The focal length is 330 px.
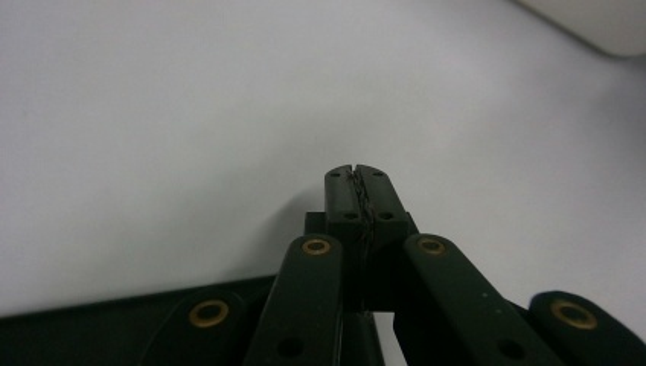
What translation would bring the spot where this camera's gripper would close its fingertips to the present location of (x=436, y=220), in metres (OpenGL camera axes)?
(0.033, -0.006, -0.010)

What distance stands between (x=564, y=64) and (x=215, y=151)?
0.18m

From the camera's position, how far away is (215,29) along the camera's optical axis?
15.7cm

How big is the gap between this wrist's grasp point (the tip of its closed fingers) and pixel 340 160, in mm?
24

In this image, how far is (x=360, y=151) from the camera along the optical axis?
13.4 cm

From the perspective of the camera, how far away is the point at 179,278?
4.10 inches

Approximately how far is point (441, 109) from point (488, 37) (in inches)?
2.49

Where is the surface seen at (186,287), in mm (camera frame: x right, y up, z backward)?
(-43, -33, -103)

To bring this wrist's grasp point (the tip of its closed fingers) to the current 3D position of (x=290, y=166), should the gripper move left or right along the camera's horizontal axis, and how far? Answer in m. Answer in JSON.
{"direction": "left", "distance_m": 0.022}

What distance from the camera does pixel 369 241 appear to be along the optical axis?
2.98 inches

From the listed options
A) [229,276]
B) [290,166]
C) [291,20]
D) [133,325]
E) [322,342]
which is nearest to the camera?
[322,342]

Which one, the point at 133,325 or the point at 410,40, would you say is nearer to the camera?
the point at 133,325

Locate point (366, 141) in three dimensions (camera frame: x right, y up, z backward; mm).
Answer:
(18, 17, -137)

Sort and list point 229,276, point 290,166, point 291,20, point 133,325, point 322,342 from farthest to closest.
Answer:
point 291,20
point 290,166
point 229,276
point 133,325
point 322,342

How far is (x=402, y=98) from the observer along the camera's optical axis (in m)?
0.15

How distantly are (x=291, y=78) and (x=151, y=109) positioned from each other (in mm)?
60

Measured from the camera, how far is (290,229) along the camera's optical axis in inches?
4.55

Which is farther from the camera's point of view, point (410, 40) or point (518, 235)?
point (410, 40)

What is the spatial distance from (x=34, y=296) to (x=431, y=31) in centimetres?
19.8

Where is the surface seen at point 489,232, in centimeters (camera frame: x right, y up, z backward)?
(6.3, -1.8, -12.4)

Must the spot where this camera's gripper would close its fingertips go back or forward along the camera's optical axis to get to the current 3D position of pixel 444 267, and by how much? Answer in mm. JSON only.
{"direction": "back", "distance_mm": 49}

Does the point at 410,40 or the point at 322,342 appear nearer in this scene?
the point at 322,342

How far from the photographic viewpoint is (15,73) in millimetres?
133

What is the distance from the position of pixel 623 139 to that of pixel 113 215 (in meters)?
0.22

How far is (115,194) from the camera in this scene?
0.11 metres

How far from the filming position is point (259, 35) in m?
0.16
